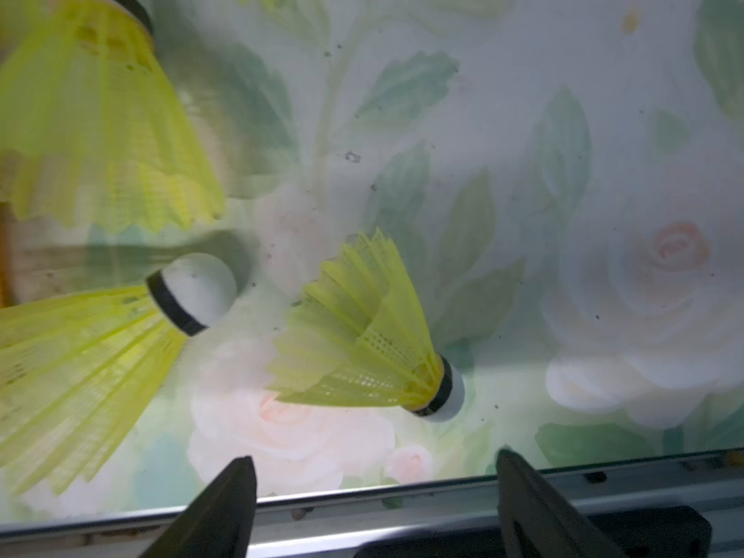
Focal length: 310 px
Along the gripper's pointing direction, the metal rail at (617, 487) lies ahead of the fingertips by 4.5 centimeters.
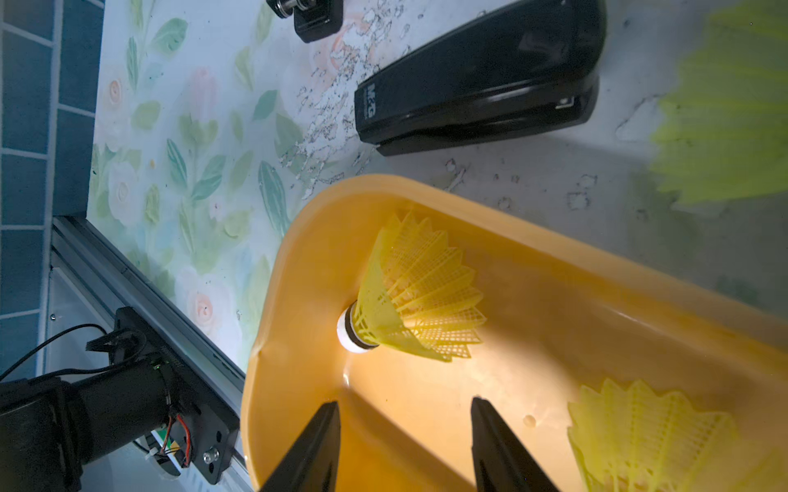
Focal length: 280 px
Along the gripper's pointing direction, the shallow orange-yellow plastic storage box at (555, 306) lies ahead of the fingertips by 4.5 centimeters.
